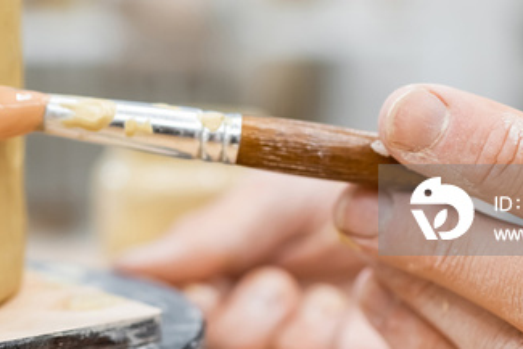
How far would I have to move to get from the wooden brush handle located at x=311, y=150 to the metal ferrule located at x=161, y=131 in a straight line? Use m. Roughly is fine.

The real-world distance between the wooden brush handle located at x=311, y=150 and the metal ferrule located at x=161, y=131 is approximately 0.04 metres.

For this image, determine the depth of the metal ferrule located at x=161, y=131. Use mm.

The distance from the camera to the metal ferrule located at x=161, y=131 is 319 millimetres.

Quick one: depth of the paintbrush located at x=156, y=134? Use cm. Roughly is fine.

The paintbrush located at x=156, y=134 is at a depth of 32 centimetres.

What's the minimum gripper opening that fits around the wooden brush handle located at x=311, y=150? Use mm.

The estimated width of the wooden brush handle located at x=311, y=150 is 13 millimetres.

